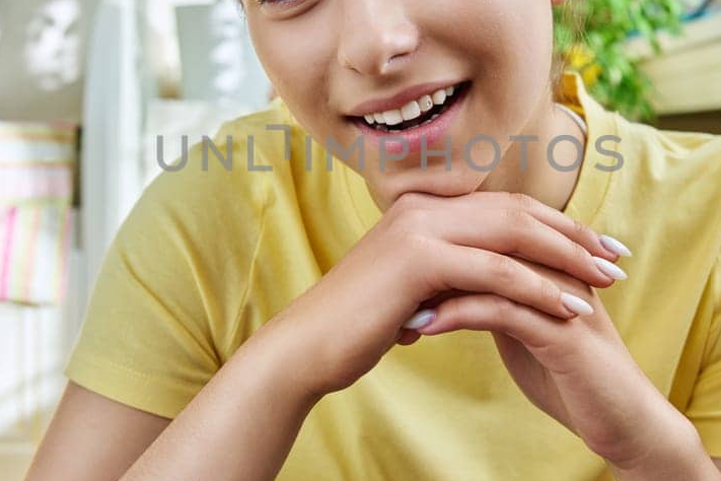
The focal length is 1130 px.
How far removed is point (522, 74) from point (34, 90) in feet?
7.63

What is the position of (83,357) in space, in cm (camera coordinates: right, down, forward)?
(-17, 7, 72)

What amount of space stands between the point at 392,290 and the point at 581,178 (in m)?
0.22

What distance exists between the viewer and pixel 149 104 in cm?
199

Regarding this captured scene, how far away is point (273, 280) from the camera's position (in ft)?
2.50

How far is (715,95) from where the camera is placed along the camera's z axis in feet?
6.31

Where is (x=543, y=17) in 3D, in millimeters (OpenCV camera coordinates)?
(113, -138, 692)

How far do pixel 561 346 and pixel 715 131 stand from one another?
2.12 meters

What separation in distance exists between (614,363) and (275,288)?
0.25 m

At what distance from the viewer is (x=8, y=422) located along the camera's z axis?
1979mm

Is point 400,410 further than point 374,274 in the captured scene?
Yes

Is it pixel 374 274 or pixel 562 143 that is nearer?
pixel 374 274

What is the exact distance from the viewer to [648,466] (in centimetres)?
63

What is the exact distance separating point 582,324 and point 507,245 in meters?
0.06

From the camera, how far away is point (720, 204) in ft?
2.47

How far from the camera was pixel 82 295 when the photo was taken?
2.01m

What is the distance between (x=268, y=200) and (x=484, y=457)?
0.73 ft

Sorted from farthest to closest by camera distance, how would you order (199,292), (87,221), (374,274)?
1. (87,221)
2. (199,292)
3. (374,274)

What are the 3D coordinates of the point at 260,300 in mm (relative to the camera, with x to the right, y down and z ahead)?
(-66, 39, 759)

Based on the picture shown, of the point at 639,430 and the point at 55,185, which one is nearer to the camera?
the point at 639,430

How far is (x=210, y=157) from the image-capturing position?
2.55 ft

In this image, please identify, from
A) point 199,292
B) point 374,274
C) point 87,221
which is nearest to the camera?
point 374,274

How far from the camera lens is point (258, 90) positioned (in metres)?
2.17
